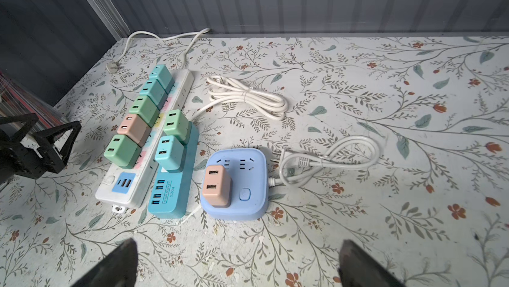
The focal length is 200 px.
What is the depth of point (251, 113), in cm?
40.4
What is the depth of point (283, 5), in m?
0.497
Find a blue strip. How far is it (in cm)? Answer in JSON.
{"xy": [175, 191], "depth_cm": 31.4}
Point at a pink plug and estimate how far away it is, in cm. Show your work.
Location: (216, 186)
Edge pixels: (215, 206), (218, 165)
Apparent size = √((218 - 215)² + (206 - 165)²) = 41 px
Physical size ≈ 5.0 cm
Distance from the camera = focal length · physical size / apparent size = 200 · 5.0 / 41 = 24.4 cm
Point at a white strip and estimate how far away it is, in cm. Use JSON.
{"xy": [183, 84], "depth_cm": 46.1}
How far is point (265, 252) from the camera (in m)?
0.267
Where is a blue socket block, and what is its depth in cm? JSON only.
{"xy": [254, 171], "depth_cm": 29.9}
